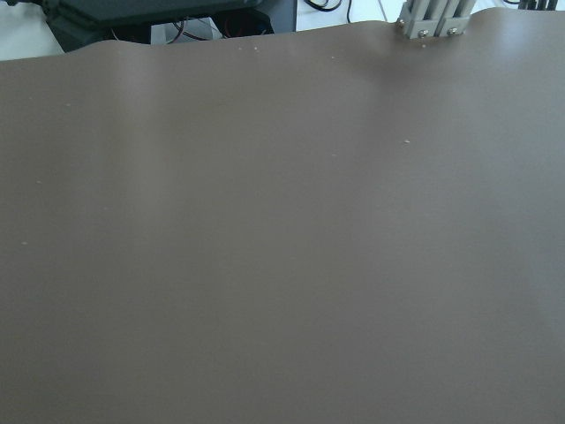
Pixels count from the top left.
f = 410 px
Input: Tell me the distance from the viewpoint to the spot at pixel x=547, y=165. Report lengths in cm. Format: JSON
Output: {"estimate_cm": 38.5}
Input: From where this photo was taken, how far away is the spot at pixel x=440, y=130 in cm? Format: JSON
Output: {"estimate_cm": 40.1}
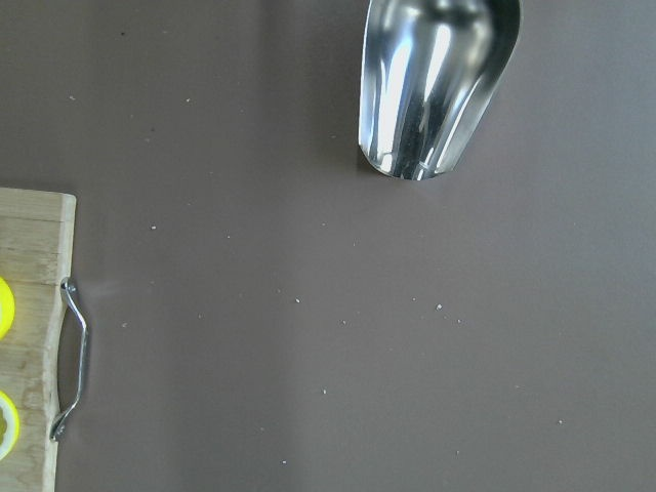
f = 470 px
Input: Tell me the distance from the viewpoint to the spot at pixel x=272, y=422. Report lengths in cm. Format: JSON
Output: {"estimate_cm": 34.5}
Input: From where this photo was taken, how far away is the spot at pixel x=250, y=404 in cm? Format: JSON
Output: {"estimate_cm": 34.5}
